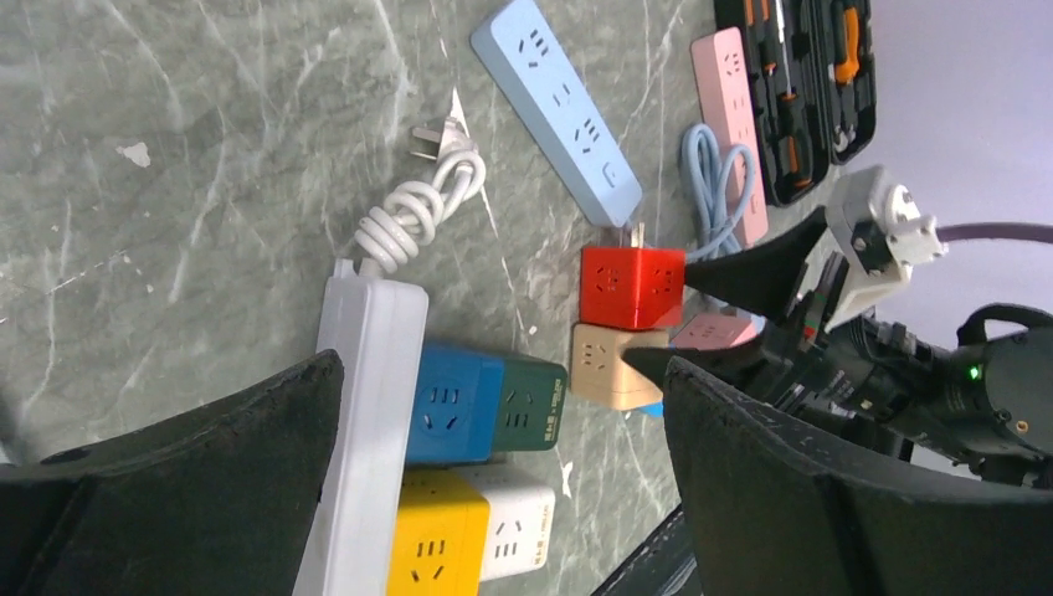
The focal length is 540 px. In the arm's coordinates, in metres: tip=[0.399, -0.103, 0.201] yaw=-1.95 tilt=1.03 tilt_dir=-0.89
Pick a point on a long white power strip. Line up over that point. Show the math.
Long white power strip: at (374, 309)
Spot straight below the gripper: (343, 328)
Gap right in the image ≈ 0.008 m
Gap up in the image ≈ 0.009 m
Image right, in the arm's axes = (cos(yaw), sin(yaw)) = (cos(-1.95), sin(-1.95)) = (-0.370, -0.929)
Image up, in the arm's axes = (-sin(yaw), cos(yaw)) = (0.929, -0.370)
Move = gap right · image right + gap up · image up = 0.008 · (-0.370, -0.929) + 0.009 · (0.929, -0.370) = (0.005, -0.011) m
New position = tip + move = (0.399, -0.103) + (0.005, -0.011) = (0.404, -0.114) m
Length of the move = √(0.005² + (-0.011)²) = 0.012 m
Already lined up (within 0.02 m)? 0.012 < 0.02, so yes
